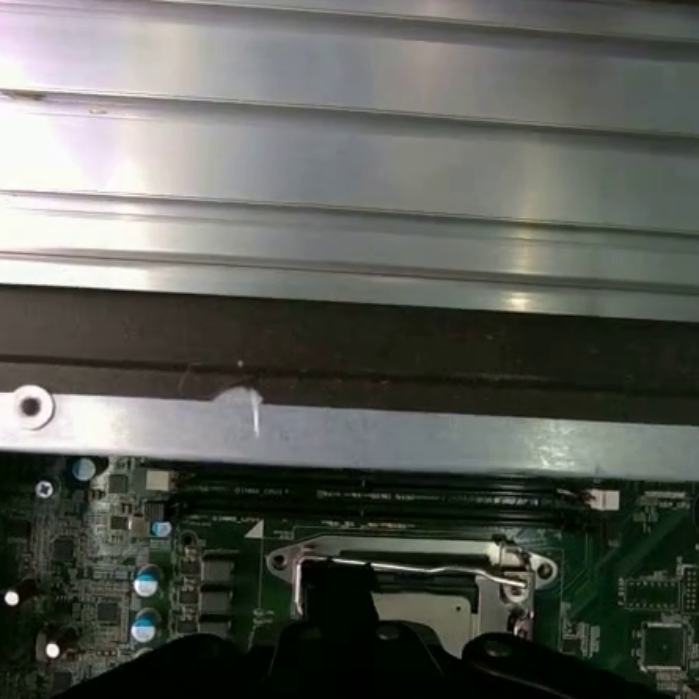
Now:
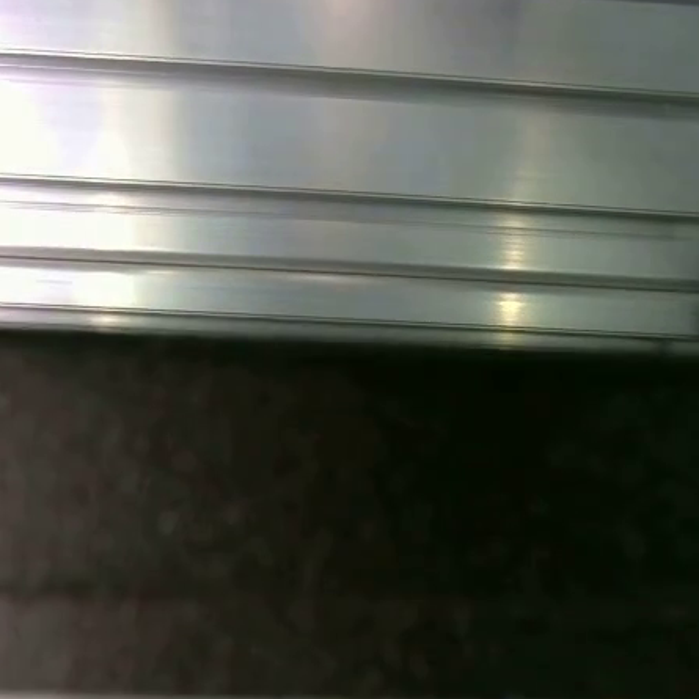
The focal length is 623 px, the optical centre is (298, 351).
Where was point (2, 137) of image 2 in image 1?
[180, 166]
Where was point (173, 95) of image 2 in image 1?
[319, 135]
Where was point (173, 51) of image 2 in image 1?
[321, 100]
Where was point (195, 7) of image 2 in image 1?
[338, 64]
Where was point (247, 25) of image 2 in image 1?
[379, 80]
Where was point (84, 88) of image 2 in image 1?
[249, 129]
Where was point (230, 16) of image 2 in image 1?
[366, 72]
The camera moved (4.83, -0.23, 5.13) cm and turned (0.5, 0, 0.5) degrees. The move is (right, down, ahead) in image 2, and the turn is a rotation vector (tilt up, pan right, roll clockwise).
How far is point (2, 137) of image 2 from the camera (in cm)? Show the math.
Match in image 1: (180, 166)
Lens distortion: small
Corrected for the turn = (180, 166) rotated by (-0.5, 0, -0.5) degrees = (179, 173)
Parallax in x = 179 - 2 = 177 px
Pixels from centre = 179 - 298 = -119 px
Depth = (focal length · move right - pixels from centre · move ahead) / parallax = (623 · 4.83 - (-119) · 5.13) / 177 = (3009.09 - (-610.47)) / 177 = 3619.56 / 177 = 20.4 cm
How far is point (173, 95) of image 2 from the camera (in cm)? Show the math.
Match in image 1: (319, 135)
Lens distortion: small
Corrected for the turn = (319, 135) rotated by (-0.5, 0, -0.5) degrees = (317, 141)
Parallax in x = 317 - 173 = 144 px
Pixels from centre = 317 - 298 = 19 px
Depth = (focal length · move right - pixels from centre · move ahead) / parallax = (623 · 4.83 - 19 · 5.13) / 144 = (3009.09 - 97.47) / 144 = 2911.62 / 144 = 20.2 cm
